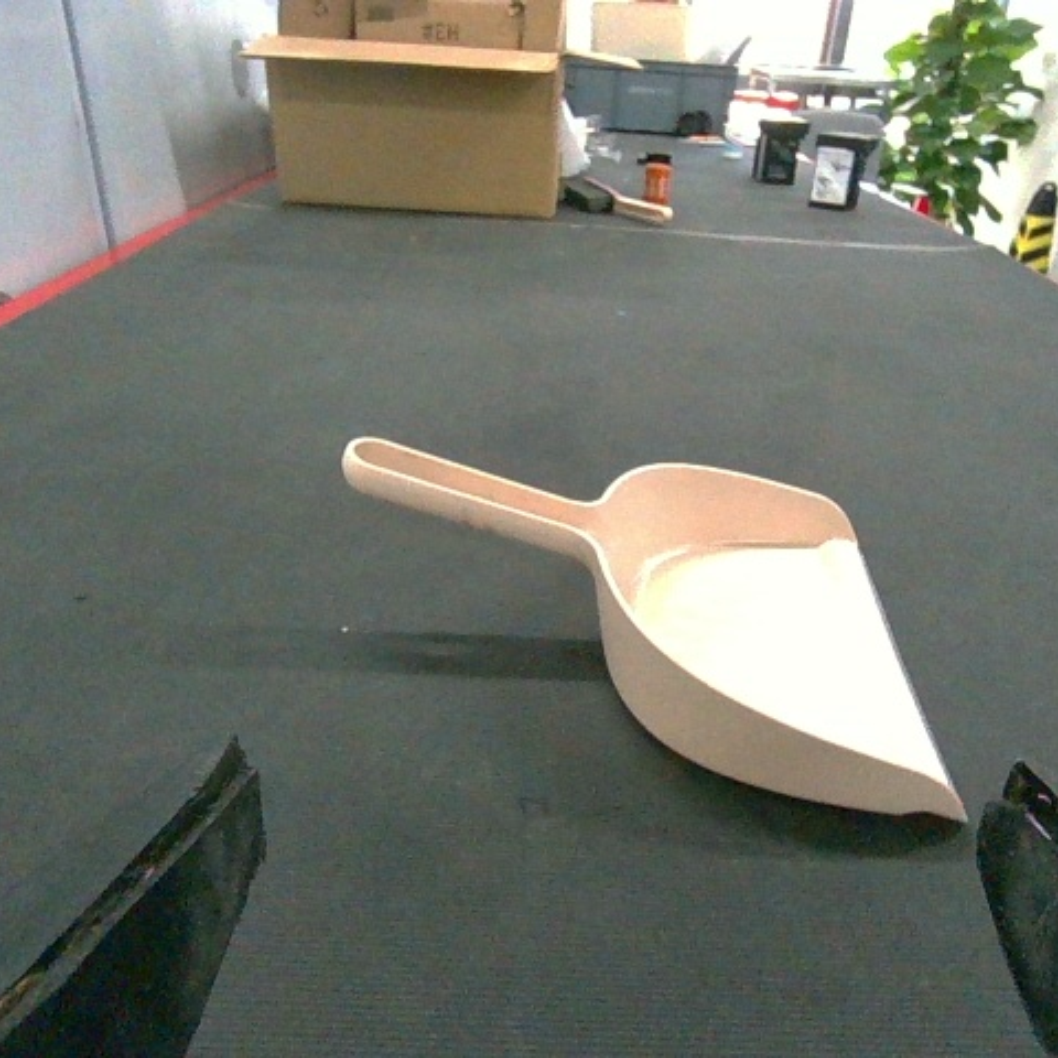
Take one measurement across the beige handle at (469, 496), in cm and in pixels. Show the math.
Real span ≈ 12.0 cm
Edge pixels: (345, 457), (586, 533)
Apparent span = √((586 − 345)² + (533 − 457)²) = 253 px
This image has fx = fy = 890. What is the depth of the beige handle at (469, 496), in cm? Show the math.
Depth = focal length × real span ÷ apparent span = 890 × 12.0 ÷ 253 = 42.2 cm
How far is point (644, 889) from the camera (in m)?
0.33
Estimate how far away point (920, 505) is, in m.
0.63
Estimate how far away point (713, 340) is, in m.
0.94
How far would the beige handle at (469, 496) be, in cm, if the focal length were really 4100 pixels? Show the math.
Depth = focal length × real span ÷ apparent span = 4100 × 12.0 ÷ 253 = 194.5 cm
